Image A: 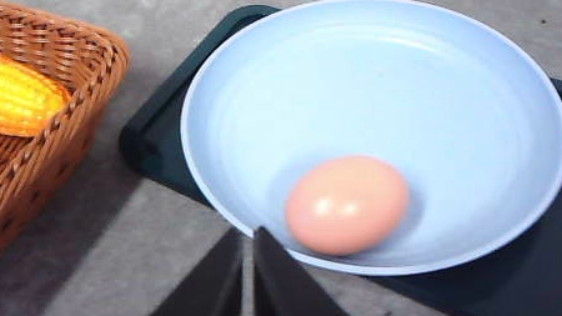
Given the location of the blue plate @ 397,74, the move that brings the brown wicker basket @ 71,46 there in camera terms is 196mm right, 15mm down and 15mm forward.
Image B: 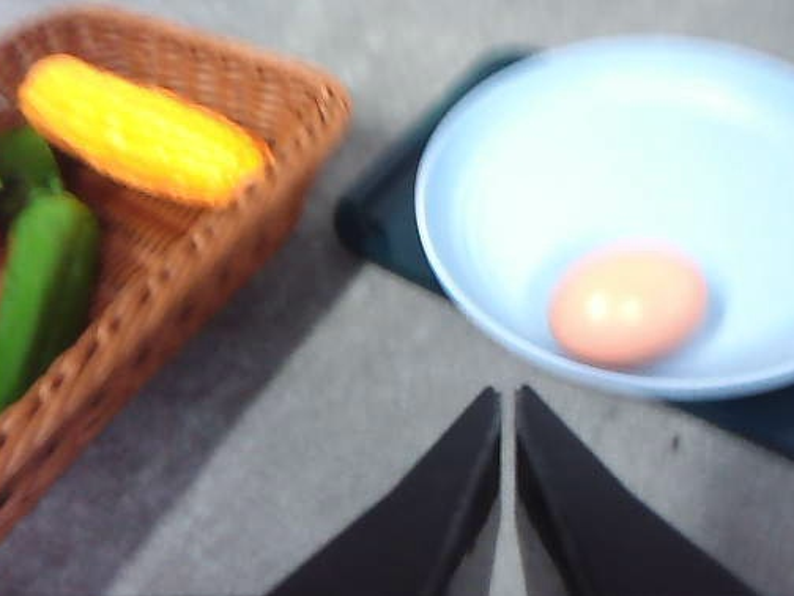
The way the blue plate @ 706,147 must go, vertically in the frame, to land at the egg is down.
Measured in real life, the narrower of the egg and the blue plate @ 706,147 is the egg.
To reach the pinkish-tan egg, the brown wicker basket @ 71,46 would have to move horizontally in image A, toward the right.
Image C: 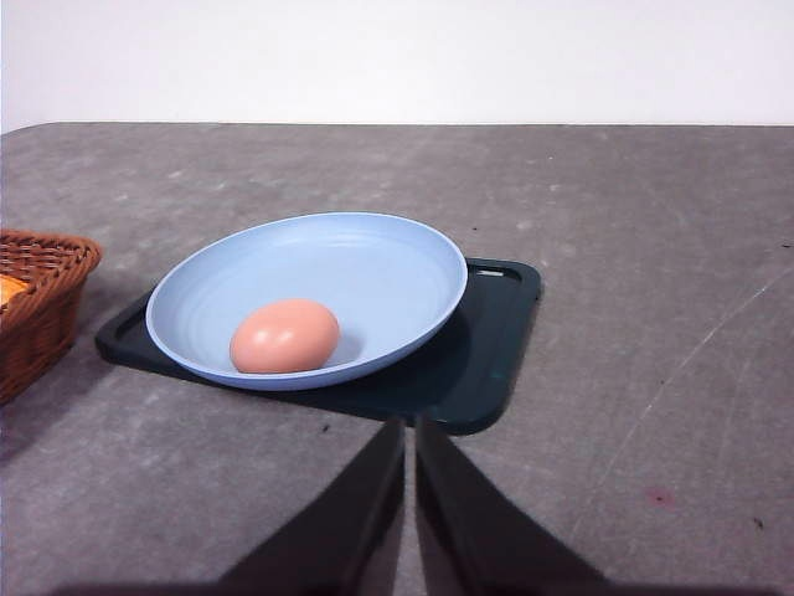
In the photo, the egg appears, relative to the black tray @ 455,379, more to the left.
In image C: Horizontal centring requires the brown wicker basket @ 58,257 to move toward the right.
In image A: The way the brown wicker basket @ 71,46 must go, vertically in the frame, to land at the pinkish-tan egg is down.
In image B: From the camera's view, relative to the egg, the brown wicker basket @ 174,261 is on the left.
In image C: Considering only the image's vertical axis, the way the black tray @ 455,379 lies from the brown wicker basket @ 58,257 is down.
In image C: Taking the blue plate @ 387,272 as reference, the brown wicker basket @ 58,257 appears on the left side in the photo.
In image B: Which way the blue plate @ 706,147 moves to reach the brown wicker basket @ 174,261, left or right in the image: left.
